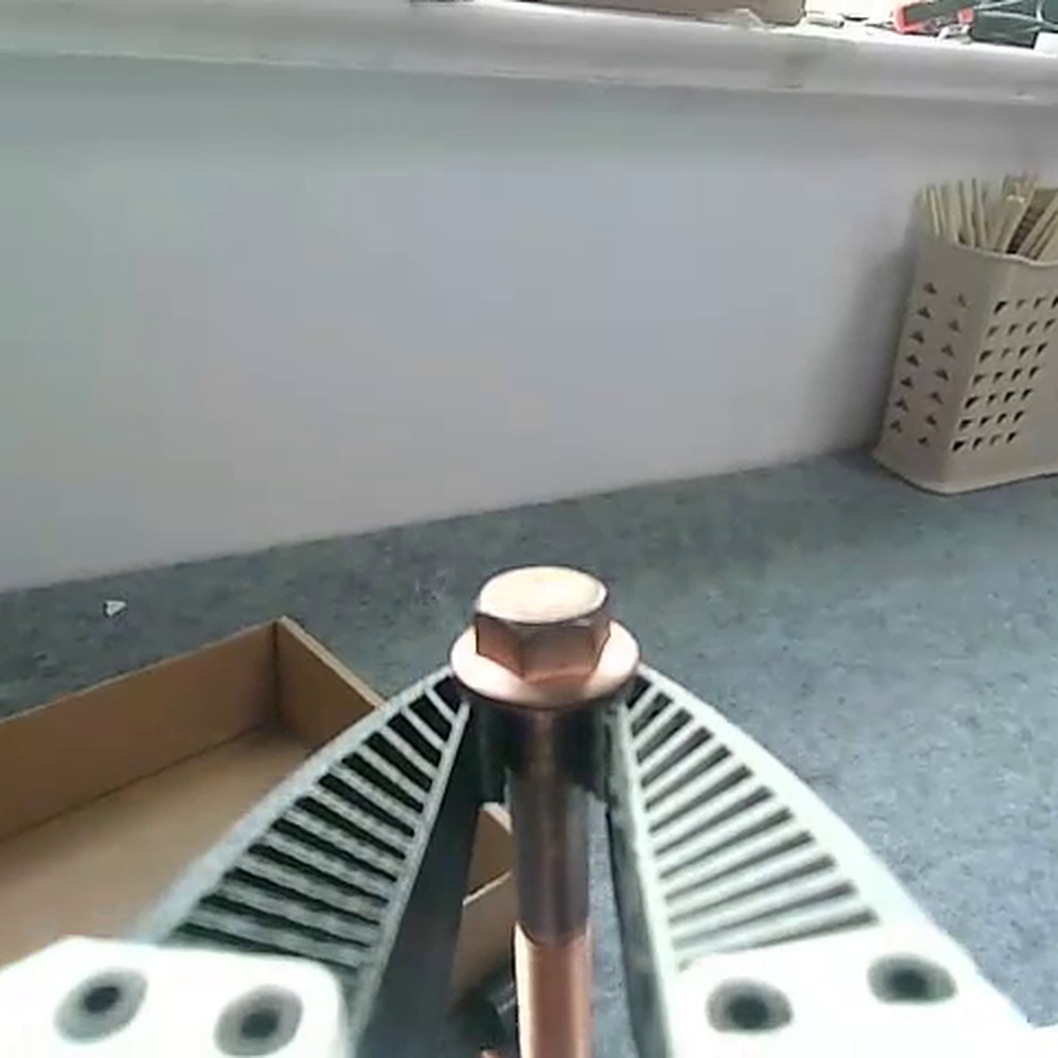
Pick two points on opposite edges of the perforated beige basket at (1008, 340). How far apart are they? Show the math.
Physical span ≈ 15.4 cm
Edge pixels: (982, 486), (1031, 264)
Apparent span = √((1031 - 982)² + (486 - 264)²) = 227 px
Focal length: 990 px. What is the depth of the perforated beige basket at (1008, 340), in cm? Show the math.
Distance = focal length × physical span / apparent span = 990 × 15.4 / 227 = 67.2 cm
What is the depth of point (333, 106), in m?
0.44
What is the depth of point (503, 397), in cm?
55.0
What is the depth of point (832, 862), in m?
0.09
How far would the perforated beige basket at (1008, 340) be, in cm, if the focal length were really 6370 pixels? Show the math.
Distance = focal length × physical span / apparent span = 6370 × 15.4 / 227 = 432.1 cm
